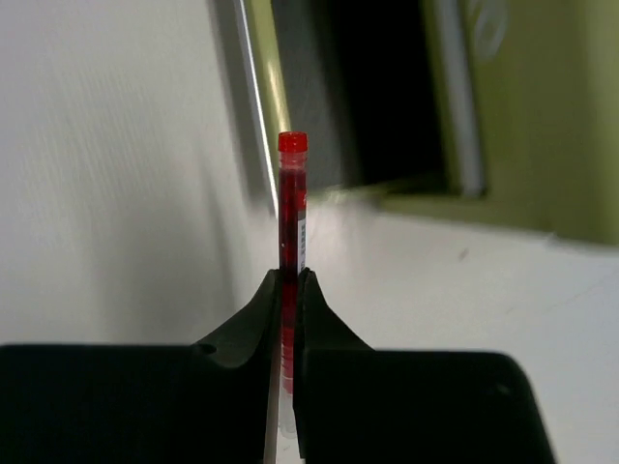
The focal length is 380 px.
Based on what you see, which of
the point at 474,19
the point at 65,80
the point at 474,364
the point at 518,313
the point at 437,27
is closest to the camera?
the point at 474,364

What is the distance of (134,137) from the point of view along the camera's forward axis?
270 mm

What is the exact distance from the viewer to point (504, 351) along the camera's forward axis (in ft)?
1.14

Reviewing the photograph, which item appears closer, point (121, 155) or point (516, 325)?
point (121, 155)

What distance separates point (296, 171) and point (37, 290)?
0.821 feet

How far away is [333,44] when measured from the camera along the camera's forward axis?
27.2 centimetres

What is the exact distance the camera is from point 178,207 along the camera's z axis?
28.1cm

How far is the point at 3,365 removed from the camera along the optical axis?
0.03m

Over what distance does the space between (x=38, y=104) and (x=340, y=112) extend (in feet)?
0.69

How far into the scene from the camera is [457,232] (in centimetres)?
32.5

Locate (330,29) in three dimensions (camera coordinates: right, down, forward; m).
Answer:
(0.015, -0.150, 0.270)

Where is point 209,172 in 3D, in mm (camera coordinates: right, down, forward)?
(-75, -49, 282)

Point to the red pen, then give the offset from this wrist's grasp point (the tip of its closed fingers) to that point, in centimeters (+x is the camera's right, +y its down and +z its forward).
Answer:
(292,193), offset (0.1, -3.1, -2.5)

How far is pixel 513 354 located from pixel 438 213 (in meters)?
0.21

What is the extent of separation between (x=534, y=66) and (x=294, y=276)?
109mm

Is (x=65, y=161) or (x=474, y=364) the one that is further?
(x=65, y=161)

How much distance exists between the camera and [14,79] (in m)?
0.25

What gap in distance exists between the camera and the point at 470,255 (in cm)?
32.9
